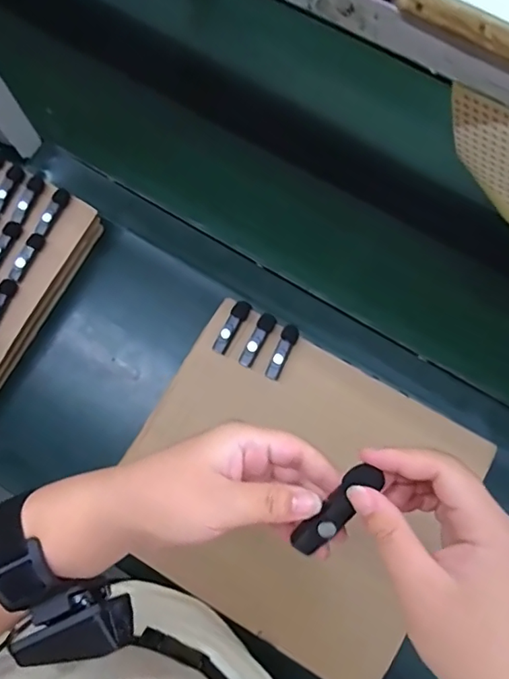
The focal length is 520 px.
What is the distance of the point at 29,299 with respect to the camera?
2.138 ft

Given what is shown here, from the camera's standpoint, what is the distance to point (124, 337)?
690mm

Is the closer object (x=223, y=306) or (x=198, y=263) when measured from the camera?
(x=223, y=306)

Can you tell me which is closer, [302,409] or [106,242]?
[302,409]

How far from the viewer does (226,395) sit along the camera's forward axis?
1.930ft

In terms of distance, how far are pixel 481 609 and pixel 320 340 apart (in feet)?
1.563

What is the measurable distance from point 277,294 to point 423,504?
1.407 feet

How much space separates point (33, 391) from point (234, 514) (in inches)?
18.99

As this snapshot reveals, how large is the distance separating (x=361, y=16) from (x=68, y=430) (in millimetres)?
559

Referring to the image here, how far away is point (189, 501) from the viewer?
0.923 feet

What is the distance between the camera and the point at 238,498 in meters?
0.281

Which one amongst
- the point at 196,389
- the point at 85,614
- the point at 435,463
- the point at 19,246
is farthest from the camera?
the point at 19,246

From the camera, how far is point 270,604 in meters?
0.547

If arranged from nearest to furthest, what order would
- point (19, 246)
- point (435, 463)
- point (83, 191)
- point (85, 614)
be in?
point (435, 463), point (85, 614), point (19, 246), point (83, 191)

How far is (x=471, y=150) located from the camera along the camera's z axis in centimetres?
35.2

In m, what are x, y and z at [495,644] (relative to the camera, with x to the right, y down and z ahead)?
(0.109, 0.138, 0.234)

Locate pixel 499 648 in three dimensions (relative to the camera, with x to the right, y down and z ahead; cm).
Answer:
(11.0, 13.9, 23.4)

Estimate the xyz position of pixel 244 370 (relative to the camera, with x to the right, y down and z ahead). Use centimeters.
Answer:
(-1.1, 3.6, 59.0)

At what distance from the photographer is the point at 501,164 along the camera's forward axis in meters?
0.343

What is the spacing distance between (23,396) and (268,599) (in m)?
0.394

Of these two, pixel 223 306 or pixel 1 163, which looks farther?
pixel 1 163

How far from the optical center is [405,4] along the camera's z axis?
260 mm

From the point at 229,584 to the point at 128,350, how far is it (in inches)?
12.28
